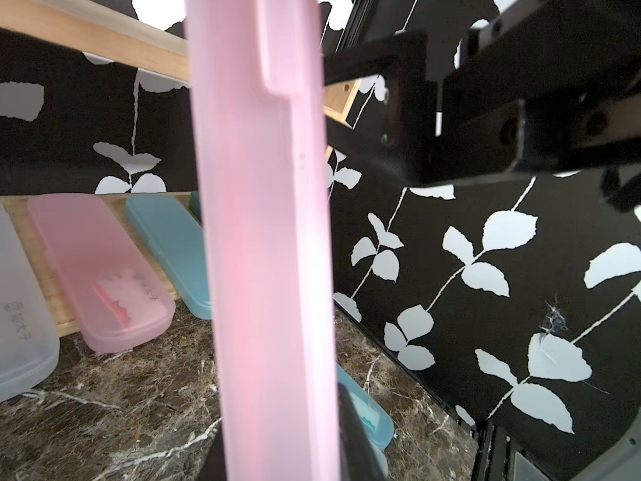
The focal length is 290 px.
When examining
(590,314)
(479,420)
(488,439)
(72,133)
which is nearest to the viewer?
(488,439)

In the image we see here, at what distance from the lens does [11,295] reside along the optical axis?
8.17 inches

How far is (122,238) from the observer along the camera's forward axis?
1.008 ft

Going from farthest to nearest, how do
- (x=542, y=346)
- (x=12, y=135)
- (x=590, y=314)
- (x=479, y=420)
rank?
1. (x=479, y=420)
2. (x=542, y=346)
3. (x=590, y=314)
4. (x=12, y=135)

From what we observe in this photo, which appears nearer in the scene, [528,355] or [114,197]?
[114,197]

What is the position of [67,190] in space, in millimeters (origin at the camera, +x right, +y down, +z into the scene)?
(-437, -81, 471)

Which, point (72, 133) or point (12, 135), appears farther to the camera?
point (72, 133)

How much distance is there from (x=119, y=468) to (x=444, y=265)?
742 mm

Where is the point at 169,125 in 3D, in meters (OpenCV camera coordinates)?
(-0.296, -0.212, 0.546)

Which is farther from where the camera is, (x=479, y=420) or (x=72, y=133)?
(x=479, y=420)

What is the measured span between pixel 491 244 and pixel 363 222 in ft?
0.992

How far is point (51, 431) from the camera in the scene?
33.8 cm

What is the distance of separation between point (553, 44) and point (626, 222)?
663mm

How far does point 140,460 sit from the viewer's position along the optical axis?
7.4 cm

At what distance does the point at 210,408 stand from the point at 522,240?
0.656 meters

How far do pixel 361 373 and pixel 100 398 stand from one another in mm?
472

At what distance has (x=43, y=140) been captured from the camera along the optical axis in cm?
41.1

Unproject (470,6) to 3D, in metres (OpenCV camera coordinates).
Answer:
(0.312, -0.463, 0.629)

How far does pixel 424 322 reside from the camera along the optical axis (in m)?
0.771

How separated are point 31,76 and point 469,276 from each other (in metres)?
0.854

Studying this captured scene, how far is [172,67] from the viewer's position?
194 mm

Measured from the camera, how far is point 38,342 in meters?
0.193

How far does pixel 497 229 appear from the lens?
659mm
